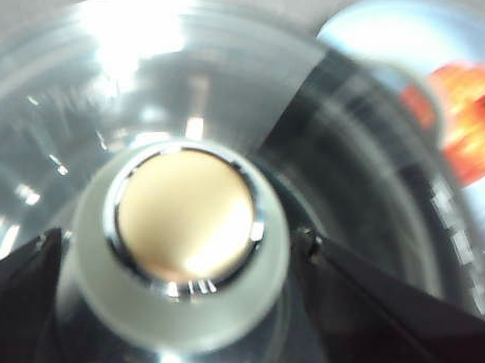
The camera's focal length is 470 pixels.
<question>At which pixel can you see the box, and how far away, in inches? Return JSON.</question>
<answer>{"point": null, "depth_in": null}</answer>
